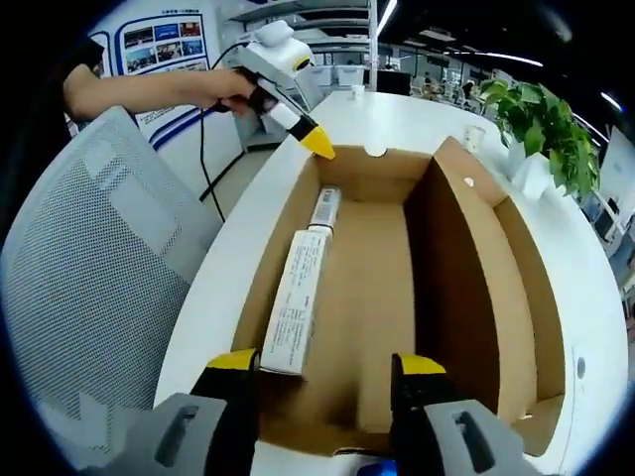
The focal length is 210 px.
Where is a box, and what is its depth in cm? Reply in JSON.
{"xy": [283, 356], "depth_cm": 11.8}
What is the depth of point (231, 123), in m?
1.784
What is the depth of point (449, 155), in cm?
21.4
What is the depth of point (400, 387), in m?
0.073
